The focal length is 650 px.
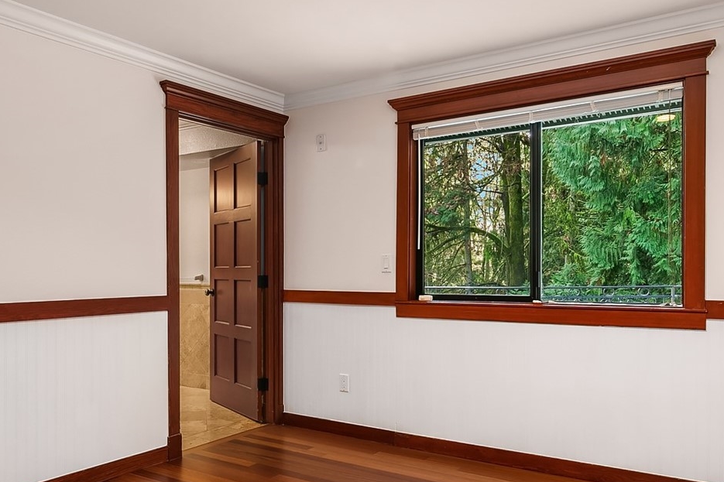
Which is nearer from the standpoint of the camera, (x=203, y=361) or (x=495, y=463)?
(x=495, y=463)

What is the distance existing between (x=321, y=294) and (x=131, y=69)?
6.50ft

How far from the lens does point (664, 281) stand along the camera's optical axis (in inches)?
144

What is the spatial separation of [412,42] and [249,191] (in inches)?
71.6

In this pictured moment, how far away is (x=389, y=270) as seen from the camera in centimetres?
447

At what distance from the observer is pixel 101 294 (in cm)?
360

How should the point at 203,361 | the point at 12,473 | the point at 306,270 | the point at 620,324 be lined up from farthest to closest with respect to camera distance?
the point at 203,361
the point at 306,270
the point at 620,324
the point at 12,473

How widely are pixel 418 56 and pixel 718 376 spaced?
8.03 feet

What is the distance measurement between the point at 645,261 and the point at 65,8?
10.9 feet

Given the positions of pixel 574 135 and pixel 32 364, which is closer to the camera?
pixel 32 364

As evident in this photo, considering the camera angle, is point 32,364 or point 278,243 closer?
point 32,364

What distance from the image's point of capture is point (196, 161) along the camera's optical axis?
648 centimetres

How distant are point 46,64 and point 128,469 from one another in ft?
7.51

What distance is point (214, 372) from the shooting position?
5.46 m

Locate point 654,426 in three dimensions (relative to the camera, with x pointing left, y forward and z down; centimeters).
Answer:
(-154, 353, 99)

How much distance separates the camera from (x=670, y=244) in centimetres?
363

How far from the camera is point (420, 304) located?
4.31 metres

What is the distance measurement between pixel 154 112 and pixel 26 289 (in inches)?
52.8

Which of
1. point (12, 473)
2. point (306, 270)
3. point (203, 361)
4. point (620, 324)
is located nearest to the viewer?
point (12, 473)

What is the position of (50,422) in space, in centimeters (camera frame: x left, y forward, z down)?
(164, 327, 96)

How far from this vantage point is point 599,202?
3860 mm

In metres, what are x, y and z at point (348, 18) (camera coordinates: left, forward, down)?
(0.08, 3.48, -1.15)

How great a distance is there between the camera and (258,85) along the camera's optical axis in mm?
4677
